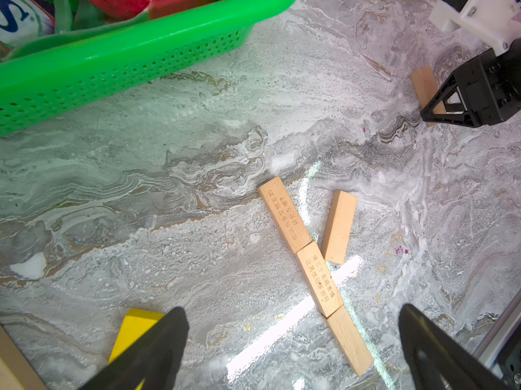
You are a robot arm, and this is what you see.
Hey, is the hand aimed at the slanted wood block seen at x=333, y=248 to within about 5 cm? Yes or no?
Answer:
No.
If I wanted my jaws lined up with the green basket seen at x=36, y=85, how far would I slide sideways?
Answer:
Left 12.9 cm.
Forward distance along the gripper's axis, fingertips to the green basket seen at x=36, y=85?
Answer:
Approx. 5.8 cm.
In the tool frame, what's the up-or-down component of the offset to the green basket seen at x=36, y=85 from the tool axis?
Answer:
Up 8.3 cm.
Can you tell how far the slanted wood block seen at x=333, y=248 is from the camera?
Answer:
Approx. 24.2 cm.
